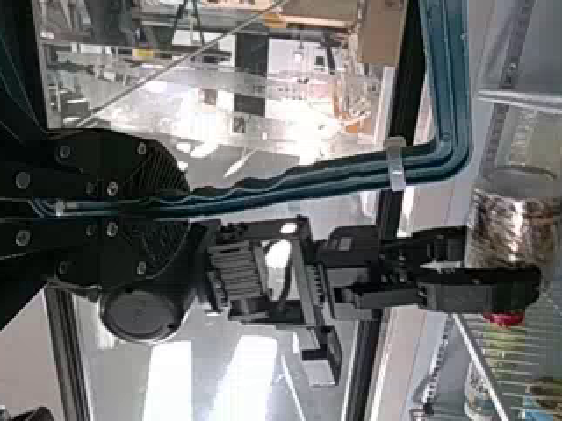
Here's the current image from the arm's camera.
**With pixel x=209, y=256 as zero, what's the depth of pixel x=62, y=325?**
Approx. 32.6 centimetres

